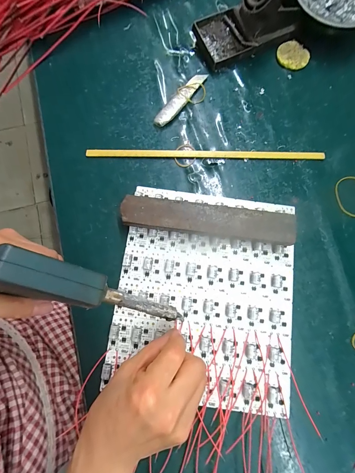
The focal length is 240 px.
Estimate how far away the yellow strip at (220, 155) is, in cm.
32.5
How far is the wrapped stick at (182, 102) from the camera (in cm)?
34.1
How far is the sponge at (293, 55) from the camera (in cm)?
35.9
